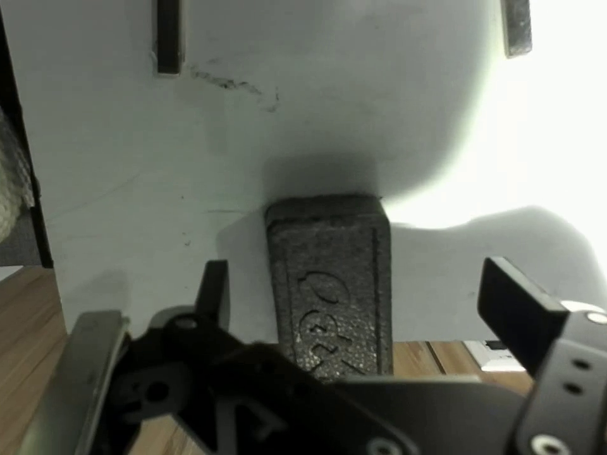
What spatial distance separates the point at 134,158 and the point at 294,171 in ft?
0.241

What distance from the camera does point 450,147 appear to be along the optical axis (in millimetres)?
202

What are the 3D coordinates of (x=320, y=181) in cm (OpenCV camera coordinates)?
(0.7, -2.1, 20.7)

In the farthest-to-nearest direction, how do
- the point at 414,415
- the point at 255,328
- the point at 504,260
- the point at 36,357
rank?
the point at 36,357 > the point at 255,328 > the point at 504,260 > the point at 414,415

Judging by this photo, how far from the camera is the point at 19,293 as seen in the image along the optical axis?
1.033 metres

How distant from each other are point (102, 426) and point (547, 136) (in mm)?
196

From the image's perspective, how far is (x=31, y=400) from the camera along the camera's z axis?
63.2 centimetres

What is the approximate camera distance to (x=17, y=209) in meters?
0.250

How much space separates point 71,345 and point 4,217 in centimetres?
19.2

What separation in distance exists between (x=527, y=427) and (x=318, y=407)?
0.033m

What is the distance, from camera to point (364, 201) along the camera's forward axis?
19.4cm

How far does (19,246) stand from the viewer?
4.037 feet

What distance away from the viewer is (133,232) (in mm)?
217

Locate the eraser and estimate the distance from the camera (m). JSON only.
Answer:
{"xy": [334, 252], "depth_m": 0.179}

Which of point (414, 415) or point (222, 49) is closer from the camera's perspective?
point (414, 415)

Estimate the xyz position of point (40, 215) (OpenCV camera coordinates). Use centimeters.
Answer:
(-13.3, -0.6, 22.6)

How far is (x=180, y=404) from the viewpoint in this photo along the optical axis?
0.113 meters

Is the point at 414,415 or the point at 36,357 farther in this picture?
the point at 36,357
